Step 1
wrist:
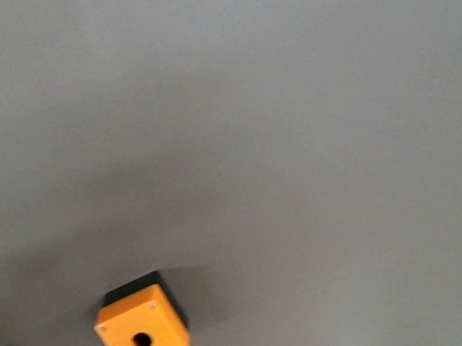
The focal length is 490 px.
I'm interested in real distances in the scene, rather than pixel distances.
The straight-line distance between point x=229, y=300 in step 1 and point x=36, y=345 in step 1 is 239 millimeters.
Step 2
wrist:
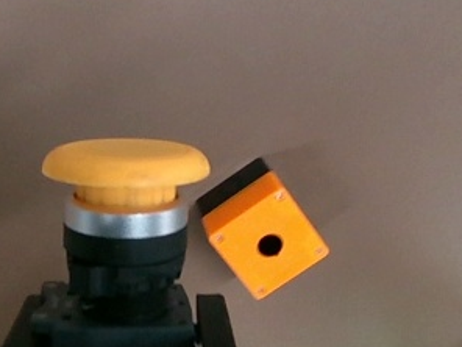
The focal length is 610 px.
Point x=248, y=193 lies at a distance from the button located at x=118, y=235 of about 376 millimeters.
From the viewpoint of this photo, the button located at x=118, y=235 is 131 millimeters away.
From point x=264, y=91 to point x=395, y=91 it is 117 millimeters.
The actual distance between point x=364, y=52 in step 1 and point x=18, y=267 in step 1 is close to 436 millimeters.
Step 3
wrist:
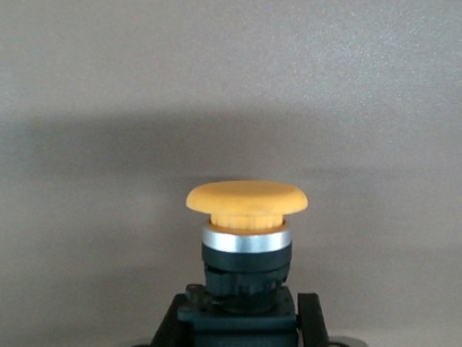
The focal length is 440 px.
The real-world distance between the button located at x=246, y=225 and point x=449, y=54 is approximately 122 millimeters.
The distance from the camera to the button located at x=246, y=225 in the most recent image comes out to 134 millimeters.
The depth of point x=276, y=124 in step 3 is 191 millimeters.
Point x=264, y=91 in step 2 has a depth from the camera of 512 millimeters.
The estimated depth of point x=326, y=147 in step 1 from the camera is 521 millimeters.
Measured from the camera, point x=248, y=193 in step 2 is 505 millimeters away.
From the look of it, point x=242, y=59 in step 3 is 188 millimeters from the camera.
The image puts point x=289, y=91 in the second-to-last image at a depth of 516 millimeters.
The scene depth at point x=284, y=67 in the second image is 507 millimeters.
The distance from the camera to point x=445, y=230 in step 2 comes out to 615 millimeters.
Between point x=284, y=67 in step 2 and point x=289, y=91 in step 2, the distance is 21 millimeters.
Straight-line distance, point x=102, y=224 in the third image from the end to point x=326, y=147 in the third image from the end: 253 millimeters.
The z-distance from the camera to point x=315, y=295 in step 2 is 615 millimeters.
